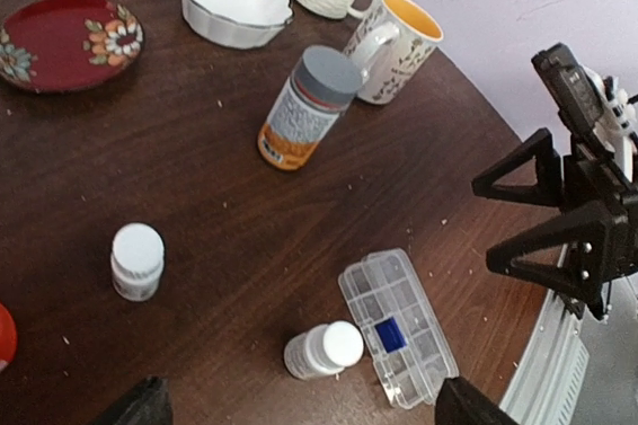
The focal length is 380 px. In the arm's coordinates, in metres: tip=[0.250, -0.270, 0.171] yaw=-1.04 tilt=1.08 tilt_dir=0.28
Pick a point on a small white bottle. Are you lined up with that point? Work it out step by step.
Small white bottle: pixel (317, 354)
Where the gripper would land, going straight down: (201, 414)
Gap right in the picture ≈ 0.059 m
Gap up in the picture ≈ 0.041 m
Picture right, in the arm's axes = (cos(yaw), sin(yaw)) = (cos(-1.04), sin(-1.04)) = (0.506, -0.862)
Picture up, in the arm's axes = (-sin(yaw), cos(yaw)) = (0.862, 0.506)
Move = gap right * picture right + gap up * picture up = 0.059 * (0.506, -0.862) + 0.041 * (0.862, 0.506) = (0.065, -0.030) m
Target = tip + move = (0.250, -0.270) + (0.065, -0.030) = (0.315, -0.300) m
Length of the move = sqrt(0.065^2 + (-0.030)^2) = 0.072 m
Lined up (within 0.02 m)? 0.072 >= 0.02, so no
